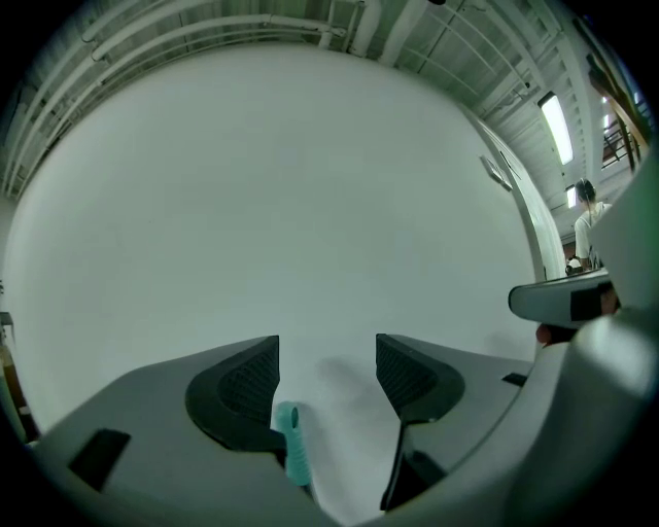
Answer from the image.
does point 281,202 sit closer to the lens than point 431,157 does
Yes

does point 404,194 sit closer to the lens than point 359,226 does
No

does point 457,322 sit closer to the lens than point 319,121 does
Yes

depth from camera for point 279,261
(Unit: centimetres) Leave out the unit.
14.4

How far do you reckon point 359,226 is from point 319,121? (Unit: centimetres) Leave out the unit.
20.0

